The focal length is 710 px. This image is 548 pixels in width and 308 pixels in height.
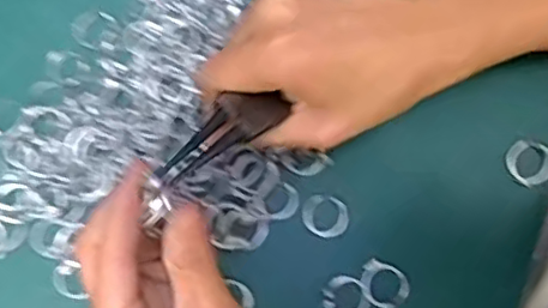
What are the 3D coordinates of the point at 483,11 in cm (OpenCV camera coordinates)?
(9.3, -6.3, 30.9)

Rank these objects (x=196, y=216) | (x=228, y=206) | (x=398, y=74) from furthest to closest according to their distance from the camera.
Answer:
(x=228, y=206) → (x=398, y=74) → (x=196, y=216)

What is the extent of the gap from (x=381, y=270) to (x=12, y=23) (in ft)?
0.80

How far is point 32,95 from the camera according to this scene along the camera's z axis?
0.39 metres

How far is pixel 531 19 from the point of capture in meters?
0.31

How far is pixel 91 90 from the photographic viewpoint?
0.39 meters

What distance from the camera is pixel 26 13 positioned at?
15.72 inches

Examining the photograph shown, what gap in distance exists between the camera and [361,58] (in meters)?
0.29

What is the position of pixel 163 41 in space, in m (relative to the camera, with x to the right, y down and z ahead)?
(-0.060, -0.061, 0.385)

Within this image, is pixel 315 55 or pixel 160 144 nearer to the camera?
pixel 315 55

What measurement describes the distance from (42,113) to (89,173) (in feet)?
0.14

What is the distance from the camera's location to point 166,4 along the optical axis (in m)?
0.39

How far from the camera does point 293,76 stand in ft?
0.94

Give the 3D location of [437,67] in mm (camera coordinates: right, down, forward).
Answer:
(71, -37, 302)

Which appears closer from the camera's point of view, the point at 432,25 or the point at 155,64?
the point at 432,25

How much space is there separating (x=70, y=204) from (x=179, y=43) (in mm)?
102

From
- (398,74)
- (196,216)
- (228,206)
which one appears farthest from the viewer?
(228,206)

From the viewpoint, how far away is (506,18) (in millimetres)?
310

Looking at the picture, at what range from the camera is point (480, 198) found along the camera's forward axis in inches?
15.29

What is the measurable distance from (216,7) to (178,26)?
0.080 feet

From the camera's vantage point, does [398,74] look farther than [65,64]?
No

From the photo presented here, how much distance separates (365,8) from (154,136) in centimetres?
14.0

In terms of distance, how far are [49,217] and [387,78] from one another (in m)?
0.20
